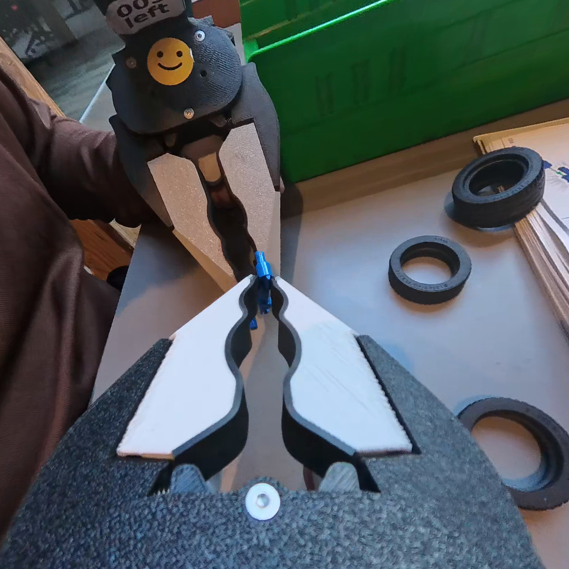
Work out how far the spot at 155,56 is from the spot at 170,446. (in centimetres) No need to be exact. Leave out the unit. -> 20
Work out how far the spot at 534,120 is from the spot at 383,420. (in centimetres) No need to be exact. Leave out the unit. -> 28
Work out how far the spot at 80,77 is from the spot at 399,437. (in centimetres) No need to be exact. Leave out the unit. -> 429
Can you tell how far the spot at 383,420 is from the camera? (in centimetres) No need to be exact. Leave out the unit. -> 7
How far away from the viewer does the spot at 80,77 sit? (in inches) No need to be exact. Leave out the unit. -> 123
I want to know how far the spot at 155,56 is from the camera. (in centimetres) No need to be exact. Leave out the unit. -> 17
